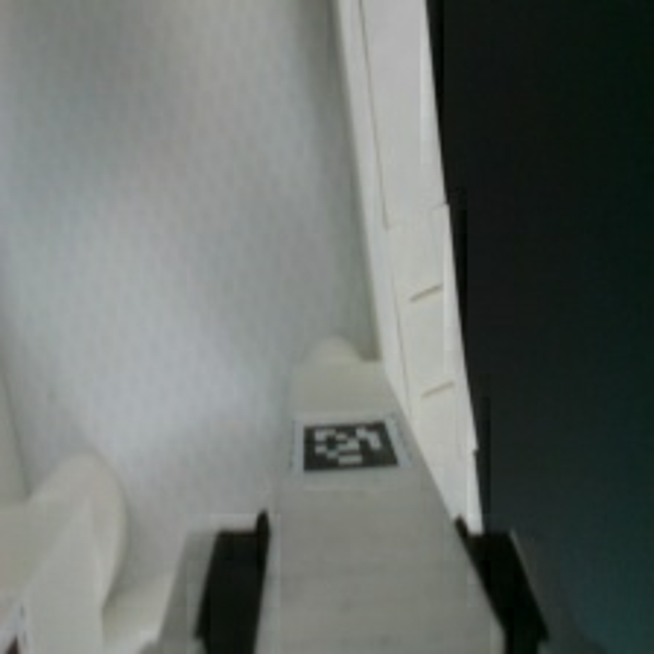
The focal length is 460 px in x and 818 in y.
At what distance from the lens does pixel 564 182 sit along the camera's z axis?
0.189 m

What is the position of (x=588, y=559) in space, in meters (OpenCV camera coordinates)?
(0.113, 0.059, 0.204)

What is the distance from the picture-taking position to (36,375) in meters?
0.180

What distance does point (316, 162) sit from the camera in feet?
0.587

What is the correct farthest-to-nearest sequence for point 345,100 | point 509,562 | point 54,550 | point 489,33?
point 489,33
point 345,100
point 54,550
point 509,562

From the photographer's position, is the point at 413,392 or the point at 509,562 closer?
the point at 509,562

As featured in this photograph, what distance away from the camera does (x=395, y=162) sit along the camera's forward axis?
0.155 metres

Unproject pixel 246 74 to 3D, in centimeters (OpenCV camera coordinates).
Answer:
(-3.2, -5.3, 17.5)

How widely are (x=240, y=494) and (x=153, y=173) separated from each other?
0.079 metres

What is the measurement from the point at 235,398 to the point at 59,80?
0.093 meters

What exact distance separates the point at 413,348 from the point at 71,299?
130 millimetres

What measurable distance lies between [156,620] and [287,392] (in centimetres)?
7.4

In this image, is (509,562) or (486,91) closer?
(509,562)

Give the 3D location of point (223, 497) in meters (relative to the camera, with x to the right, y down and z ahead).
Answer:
(-0.044, 0.041, 0.189)

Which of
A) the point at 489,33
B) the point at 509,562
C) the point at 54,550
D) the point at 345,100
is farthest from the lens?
the point at 489,33

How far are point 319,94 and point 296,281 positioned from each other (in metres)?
0.042

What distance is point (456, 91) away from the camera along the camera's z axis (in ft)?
0.600

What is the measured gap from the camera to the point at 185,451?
0.611 feet

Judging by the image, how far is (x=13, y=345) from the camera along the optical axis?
0.178 metres

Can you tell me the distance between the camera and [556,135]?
18.7 cm

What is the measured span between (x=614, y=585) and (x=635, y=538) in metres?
0.015

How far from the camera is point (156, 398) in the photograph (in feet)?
0.603

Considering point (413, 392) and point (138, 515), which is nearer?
point (413, 392)
